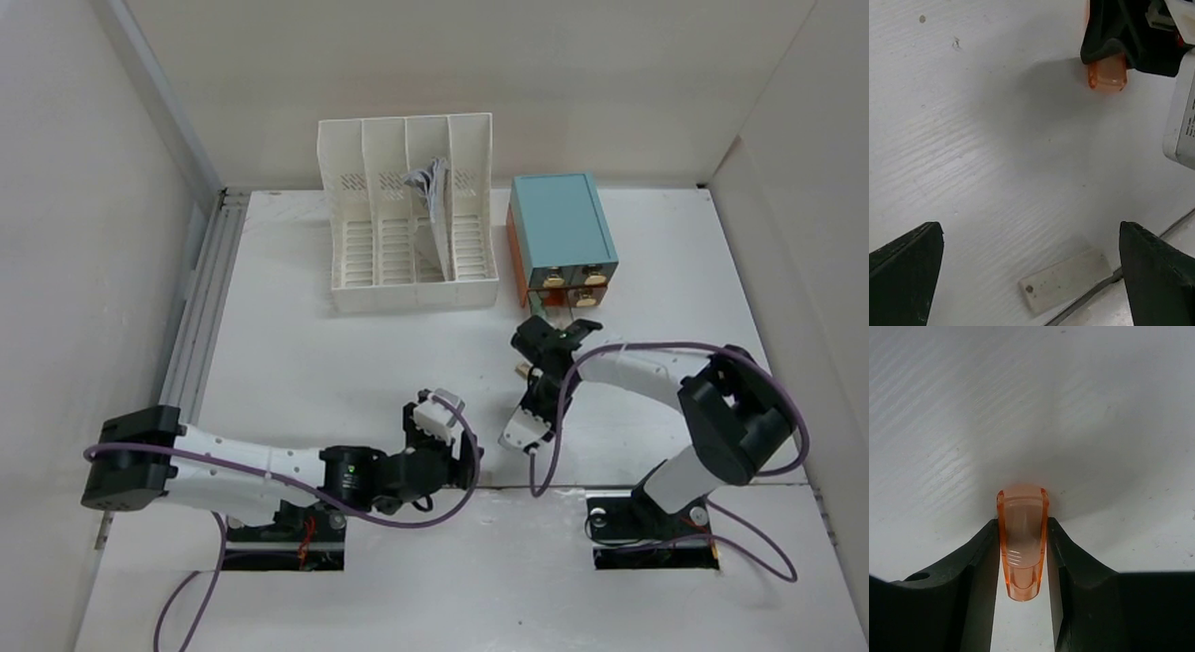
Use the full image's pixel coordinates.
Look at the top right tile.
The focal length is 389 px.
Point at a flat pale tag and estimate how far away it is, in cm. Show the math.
Location: (1065, 279)
Edges: (1025, 299), (1108, 262)
Apparent span = sqrt((1108 - 1025)^2 + (299 - 262)^2) = 91 px
True span: about 5.4 cm
Depth = focal length * true span / apparent span = 389 * 5.4 / 91 = 23.1 cm
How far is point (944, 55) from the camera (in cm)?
25.3
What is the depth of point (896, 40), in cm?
24.7
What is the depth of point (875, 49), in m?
0.242
